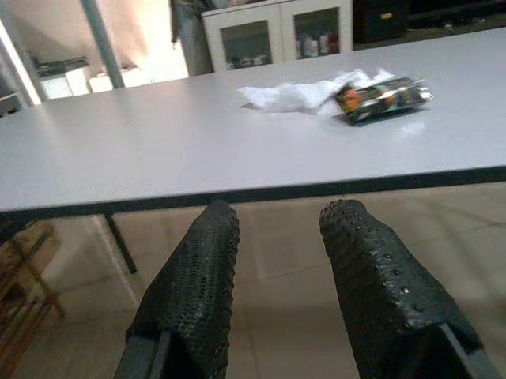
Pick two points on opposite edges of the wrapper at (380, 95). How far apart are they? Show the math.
True span ≈ 9.6 cm
Edges: (339, 107), (423, 83)
Span in pixels = √((423 − 339)² + (107 − 83)²) = 87 px
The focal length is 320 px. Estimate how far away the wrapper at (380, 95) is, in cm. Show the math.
Depth = focal length × true span / span in pixels = 320 × 9.6 / 87 = 35.3 cm
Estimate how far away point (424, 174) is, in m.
0.260
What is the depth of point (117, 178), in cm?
34.9
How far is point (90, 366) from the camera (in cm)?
86.6
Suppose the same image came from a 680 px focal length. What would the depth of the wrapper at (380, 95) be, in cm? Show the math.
Depth = focal length × true span / span in pixels = 680 × 9.6 / 87 = 75.0 cm
